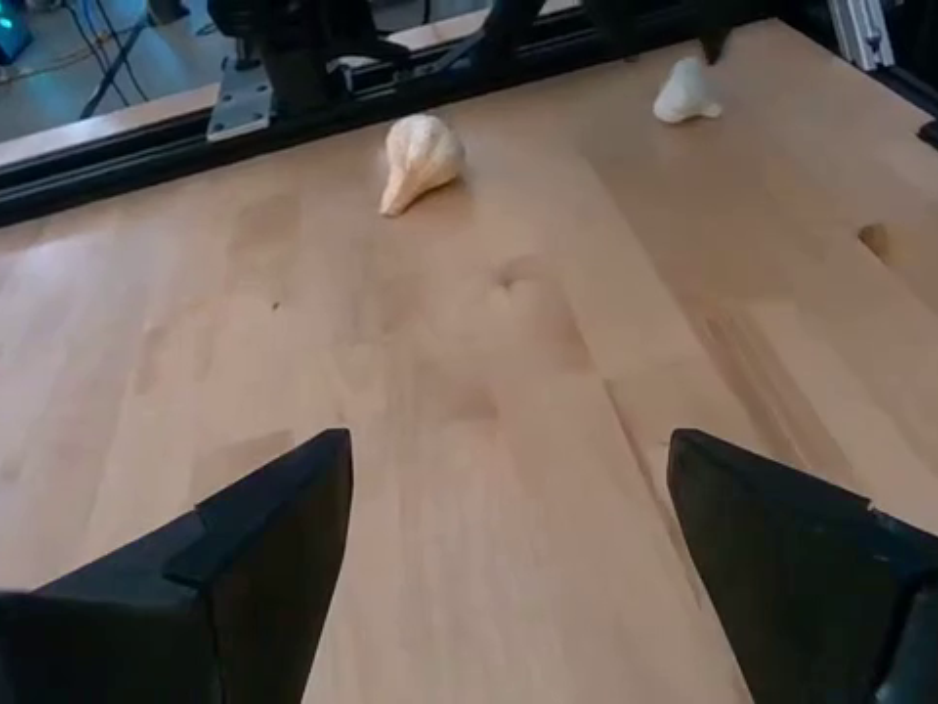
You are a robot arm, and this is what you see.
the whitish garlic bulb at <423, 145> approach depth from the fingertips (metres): 0.30
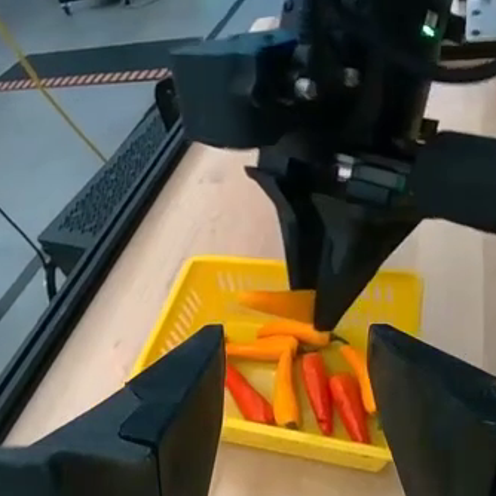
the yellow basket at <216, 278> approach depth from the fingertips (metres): 0.21
